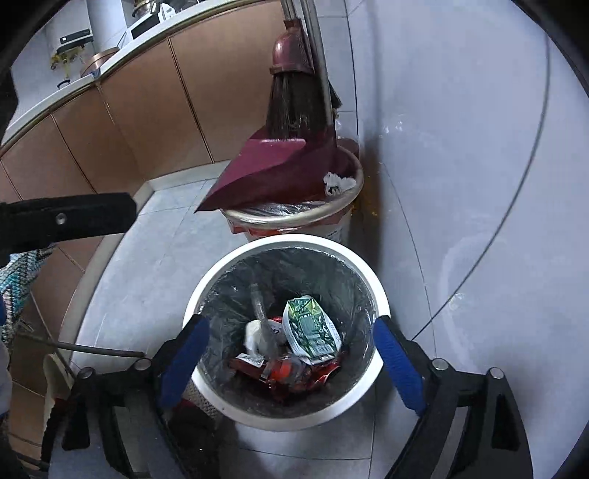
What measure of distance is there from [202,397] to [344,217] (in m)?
0.460

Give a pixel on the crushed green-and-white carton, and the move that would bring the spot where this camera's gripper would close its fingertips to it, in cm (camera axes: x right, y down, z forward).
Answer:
(311,328), offset (3.2, 7.7, 21.8)

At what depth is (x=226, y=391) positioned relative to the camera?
0.217 metres

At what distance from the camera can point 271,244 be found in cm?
32.4

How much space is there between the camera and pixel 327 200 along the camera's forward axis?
0.332 m

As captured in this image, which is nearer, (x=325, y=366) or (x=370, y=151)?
(x=325, y=366)

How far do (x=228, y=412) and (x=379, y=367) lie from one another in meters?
0.160

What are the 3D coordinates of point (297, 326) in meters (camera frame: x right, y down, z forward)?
(0.010, 0.110, 0.348)

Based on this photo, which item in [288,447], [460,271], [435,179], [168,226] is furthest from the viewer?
[168,226]

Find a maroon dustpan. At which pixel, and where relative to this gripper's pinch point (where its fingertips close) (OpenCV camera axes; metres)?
(272, 173), offset (-0.026, -0.153, 0.174)

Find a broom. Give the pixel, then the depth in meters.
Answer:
[298,103], 0.223 meters

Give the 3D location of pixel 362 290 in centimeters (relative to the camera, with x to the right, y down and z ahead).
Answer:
(8.8, 4.1, 27.0)

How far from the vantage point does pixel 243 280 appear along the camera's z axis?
0.336 m

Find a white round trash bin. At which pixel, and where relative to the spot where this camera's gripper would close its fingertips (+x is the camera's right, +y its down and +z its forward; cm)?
(206, 280), offset (-11.8, -0.3, 17.0)

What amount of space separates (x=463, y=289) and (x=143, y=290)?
836mm

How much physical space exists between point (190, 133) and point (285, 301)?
2.766 feet

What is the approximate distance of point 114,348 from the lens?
0.534 meters

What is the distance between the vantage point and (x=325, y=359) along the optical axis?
1.034 feet

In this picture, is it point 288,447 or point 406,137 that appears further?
point 288,447

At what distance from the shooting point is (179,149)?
864 mm

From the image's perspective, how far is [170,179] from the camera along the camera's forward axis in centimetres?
100.4

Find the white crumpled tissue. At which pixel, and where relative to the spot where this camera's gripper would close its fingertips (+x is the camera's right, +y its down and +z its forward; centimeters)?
(254, 335), offset (-5.7, 8.5, 20.2)
